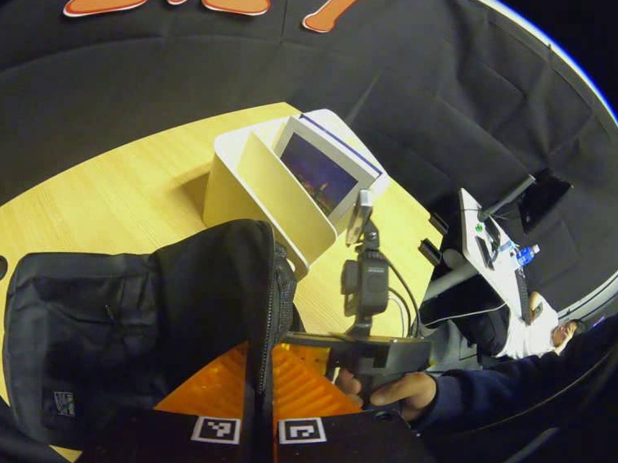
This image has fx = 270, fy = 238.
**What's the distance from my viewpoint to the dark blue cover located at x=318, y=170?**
I'd estimate 42.1 centimeters.

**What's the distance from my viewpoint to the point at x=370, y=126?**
About 118.3 centimeters.

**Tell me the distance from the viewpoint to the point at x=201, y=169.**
53.7 centimeters or so.

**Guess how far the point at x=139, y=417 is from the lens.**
The camera is 4.9 centimeters from the point at x=139, y=417.

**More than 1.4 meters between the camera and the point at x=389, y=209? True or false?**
False.

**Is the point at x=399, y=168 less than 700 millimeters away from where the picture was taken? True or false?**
False.

